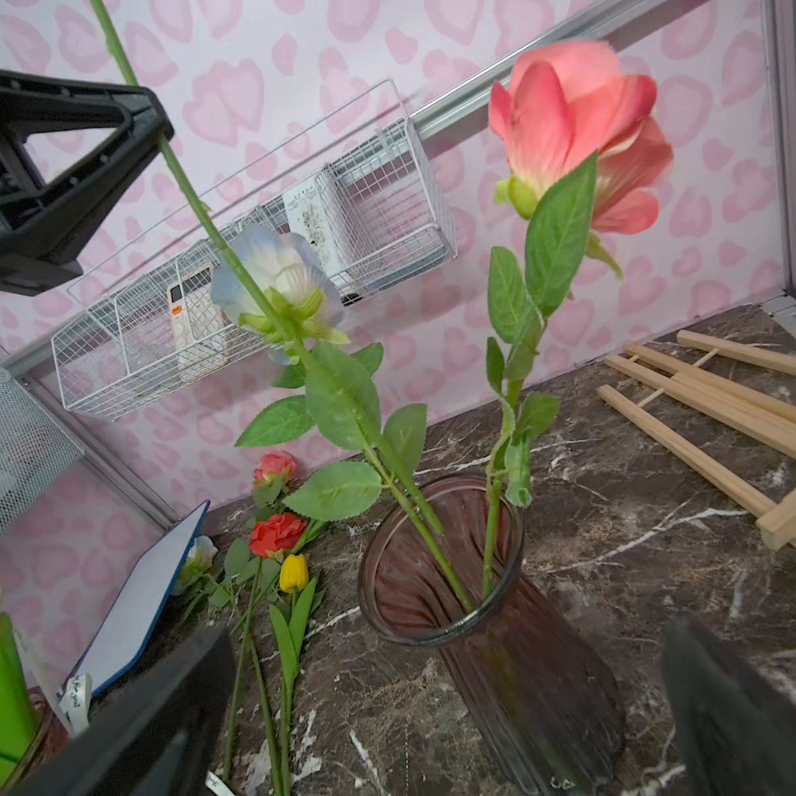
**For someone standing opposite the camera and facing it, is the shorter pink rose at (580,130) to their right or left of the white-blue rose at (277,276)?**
Left.

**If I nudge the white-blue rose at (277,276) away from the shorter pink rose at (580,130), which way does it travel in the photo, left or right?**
Left.

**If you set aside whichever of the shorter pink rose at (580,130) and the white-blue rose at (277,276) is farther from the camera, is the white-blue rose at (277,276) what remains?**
No.

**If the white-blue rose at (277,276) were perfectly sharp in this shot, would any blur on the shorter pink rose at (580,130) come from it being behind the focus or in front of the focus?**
In front of the focus.

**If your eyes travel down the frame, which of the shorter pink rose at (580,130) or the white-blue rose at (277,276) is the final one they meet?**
The white-blue rose.

